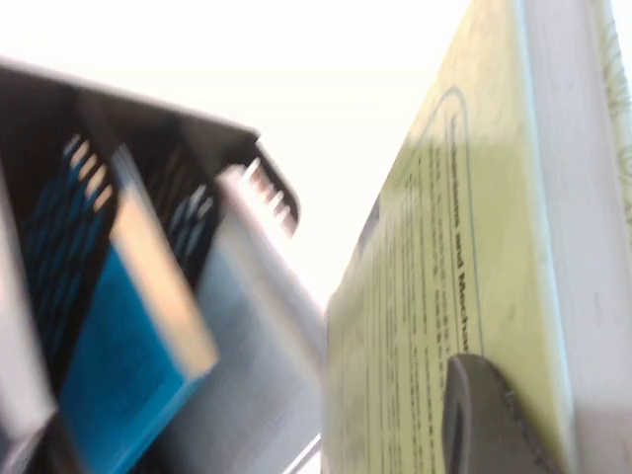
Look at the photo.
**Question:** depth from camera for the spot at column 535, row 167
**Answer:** 9.4 centimetres

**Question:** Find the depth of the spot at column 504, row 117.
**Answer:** 10.6 centimetres

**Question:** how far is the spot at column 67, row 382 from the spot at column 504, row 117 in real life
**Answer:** 34.9 centimetres

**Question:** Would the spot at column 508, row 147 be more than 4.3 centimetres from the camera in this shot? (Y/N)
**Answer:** Y

